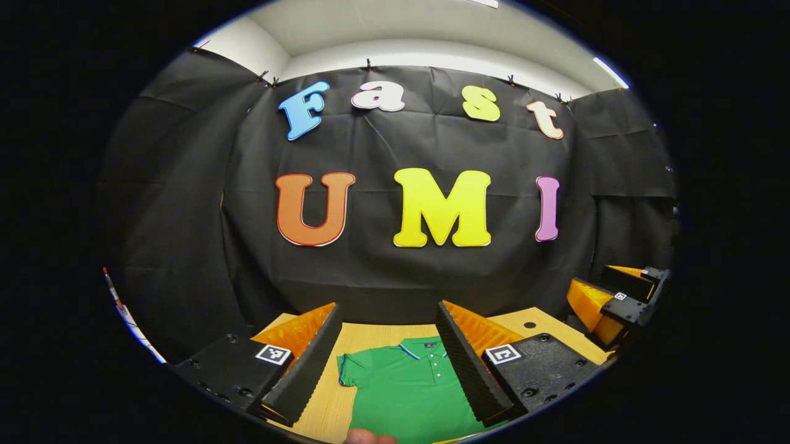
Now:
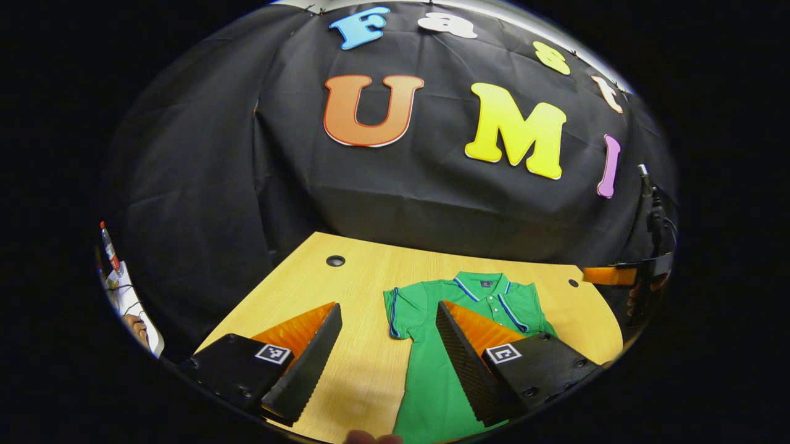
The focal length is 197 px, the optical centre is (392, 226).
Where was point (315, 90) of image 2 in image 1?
[268, 188]
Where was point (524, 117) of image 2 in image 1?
[446, 195]
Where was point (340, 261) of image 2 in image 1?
hidden
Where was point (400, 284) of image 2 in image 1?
[351, 351]
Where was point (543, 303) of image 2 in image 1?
hidden
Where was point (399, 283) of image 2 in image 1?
[350, 350]
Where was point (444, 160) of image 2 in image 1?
[377, 251]
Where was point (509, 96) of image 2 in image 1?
[430, 176]
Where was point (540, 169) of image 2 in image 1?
[467, 241]
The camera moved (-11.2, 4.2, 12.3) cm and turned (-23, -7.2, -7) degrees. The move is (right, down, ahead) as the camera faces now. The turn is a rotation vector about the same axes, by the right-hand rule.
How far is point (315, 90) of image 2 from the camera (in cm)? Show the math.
Match in image 1: (268, 188)
Lens distortion: too large to triangulate
Estimated depth ≈ 46.5 cm
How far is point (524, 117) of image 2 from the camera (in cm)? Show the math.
Match in image 1: (446, 195)
Lens distortion: too large to triangulate
Estimated depth ≈ 41.3 cm
